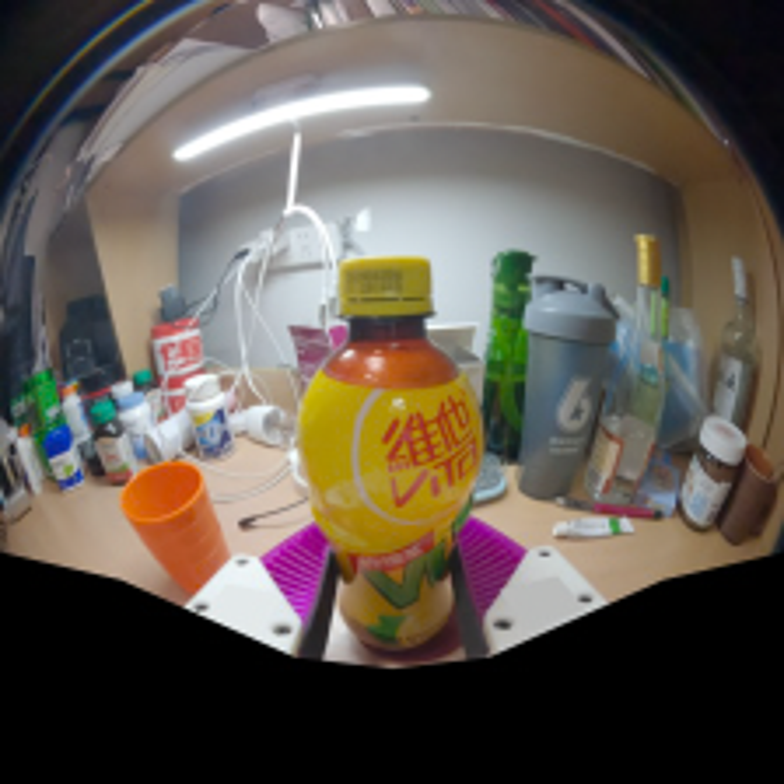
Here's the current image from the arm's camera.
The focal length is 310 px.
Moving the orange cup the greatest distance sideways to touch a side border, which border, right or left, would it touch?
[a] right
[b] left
a
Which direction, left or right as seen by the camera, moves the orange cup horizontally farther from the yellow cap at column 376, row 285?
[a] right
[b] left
b
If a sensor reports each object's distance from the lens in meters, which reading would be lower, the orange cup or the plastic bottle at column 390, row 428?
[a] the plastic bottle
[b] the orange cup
a
